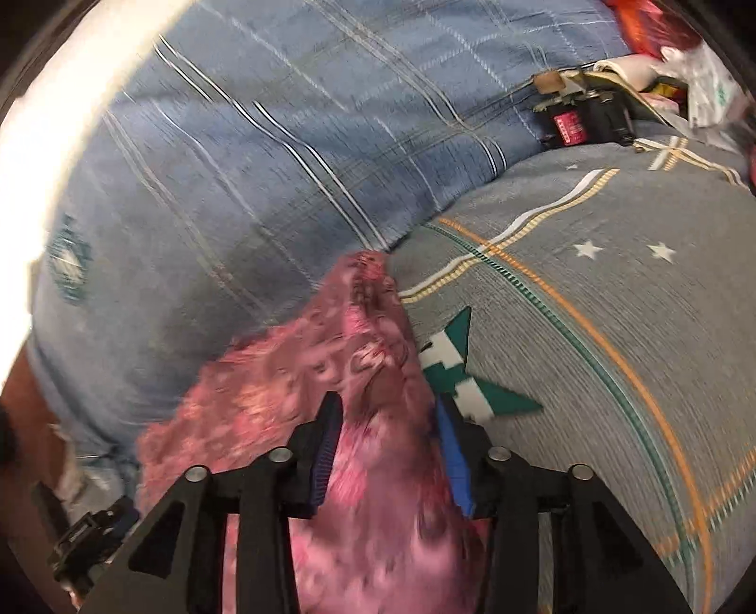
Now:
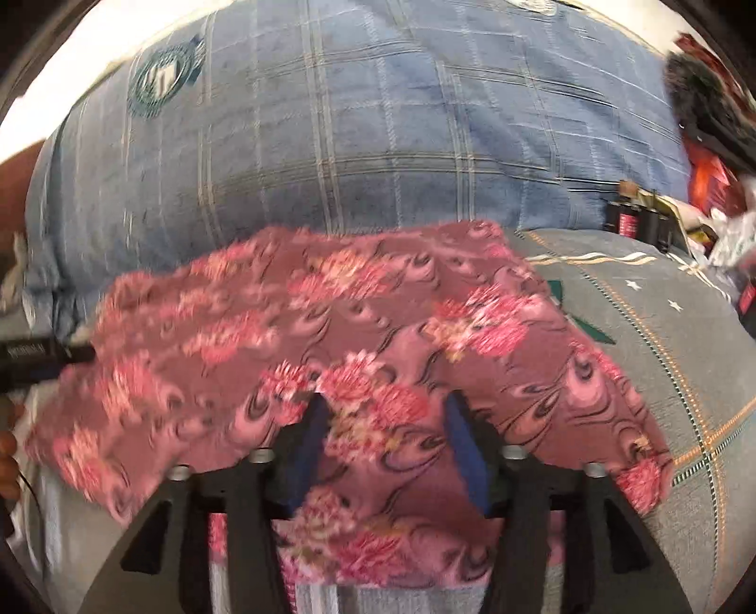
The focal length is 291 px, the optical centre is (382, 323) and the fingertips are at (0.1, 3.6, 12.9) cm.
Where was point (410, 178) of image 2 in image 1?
[292, 237]
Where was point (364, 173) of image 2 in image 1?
[252, 260]
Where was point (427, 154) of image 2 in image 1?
[291, 205]
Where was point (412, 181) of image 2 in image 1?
[296, 237]
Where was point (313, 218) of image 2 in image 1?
[242, 318]
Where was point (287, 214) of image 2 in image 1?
[221, 327]
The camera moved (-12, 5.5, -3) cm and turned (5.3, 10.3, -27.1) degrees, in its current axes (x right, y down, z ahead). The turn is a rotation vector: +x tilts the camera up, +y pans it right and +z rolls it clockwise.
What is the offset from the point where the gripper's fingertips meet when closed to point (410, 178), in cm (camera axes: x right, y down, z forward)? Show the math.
Match in image 1: (292, 237)
Lens distortion: small
With the camera's turn undone = (292, 237) rotated by (-5.3, -10.3, 27.1) degrees = (282, 216)
Parallax in x = 282 - 410 = -128 px
Pixels from centre = 282 - 382 = -100 px
Depth = (focal length * move right - pixels from centre * move ahead) / parallax = (291 * (-12) - (-100) * (-3)) / (-128) = (-3492 - 300) / (-128) = -3792 / (-128) = 29.6 cm
Right of the camera ~ 3.1 cm
Down from the camera ~ -16.3 cm
Offset = (right, down, depth) - fingertips = (3.1, -16.3, 29.6) - (0.1, 3.6, 12.9) = (3.0, -19.9, 16.7) cm
Would the fingertips close on that exact spot? no
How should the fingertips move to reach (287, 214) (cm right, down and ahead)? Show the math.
Match in image 1: (221, 327)
Lens distortion: too large to triangulate
Depth ~ 30.2 cm
Right of the camera ~ -10.9 cm
Down from the camera ~ -12.5 cm
Offset = (right, down, depth) - fingertips = (-10.9, -12.5, 30.2) - (0.1, 3.6, 12.9) = (-11.0, -16.1, 17.3) cm
Would the fingertips close on that exact spot? no
